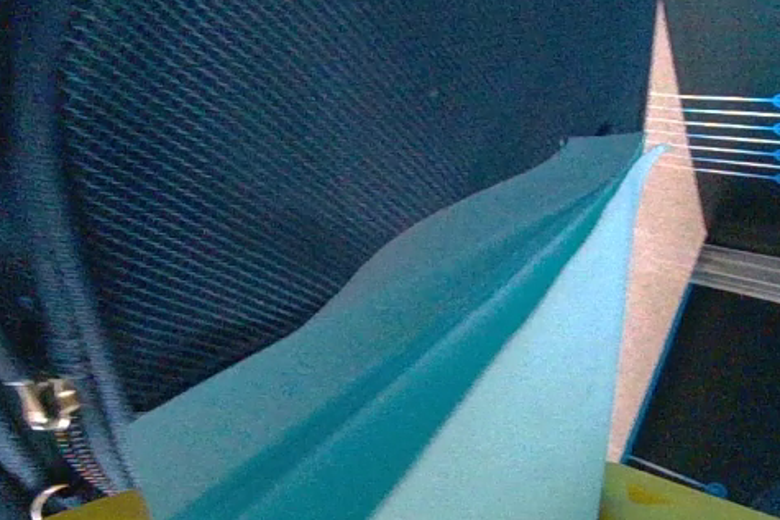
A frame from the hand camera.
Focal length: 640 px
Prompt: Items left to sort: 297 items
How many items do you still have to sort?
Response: 297 items

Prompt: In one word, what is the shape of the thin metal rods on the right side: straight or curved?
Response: Straight

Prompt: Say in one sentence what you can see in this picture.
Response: I see a close-up of a folded teal and light-blue material against dark mesh fabric with a zipper, beside a pale pinkish panel and thin blue-ended metal rods.

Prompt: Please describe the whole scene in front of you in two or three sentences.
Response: A dark, mesh-textured fabric item with a metal zipper fills the left and top of the view, with a folded teal and light-blue sheet-like object in front of it. To the right are a pale pinkish panel, several thin metal rods with blue ends and some dark surfaces. Yellow-green parts, probably my gripper, show at the bottom edge.

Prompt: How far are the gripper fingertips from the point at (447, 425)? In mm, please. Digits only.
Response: 33

